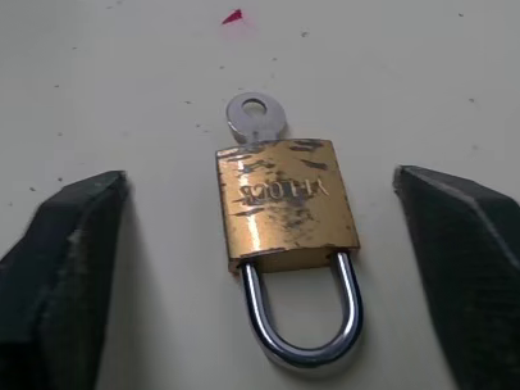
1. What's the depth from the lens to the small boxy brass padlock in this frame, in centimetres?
9.6
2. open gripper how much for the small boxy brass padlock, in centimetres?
2.4
